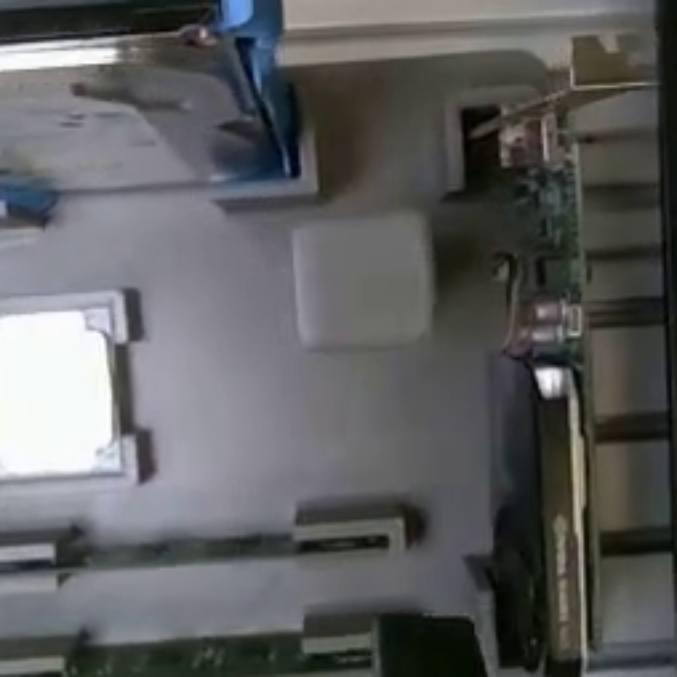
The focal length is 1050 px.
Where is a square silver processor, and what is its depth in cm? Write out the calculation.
Pixel: (46, 390)
Edges: (45, 296), (53, 477)
Size in the image = sqrt((53 - 45)^2 + (477 - 296)^2) = 181 px
Real size: about 5.9 cm
Depth = focal length * real size / size in the image = 1050 * 5.9 / 181 = 34.2 cm
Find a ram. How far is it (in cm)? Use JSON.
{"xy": [161, 654], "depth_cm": 34.4}
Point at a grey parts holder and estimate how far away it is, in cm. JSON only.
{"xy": [339, 534], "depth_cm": 33.2}
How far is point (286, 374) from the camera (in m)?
0.350
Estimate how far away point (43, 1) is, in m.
0.203
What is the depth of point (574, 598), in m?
0.279
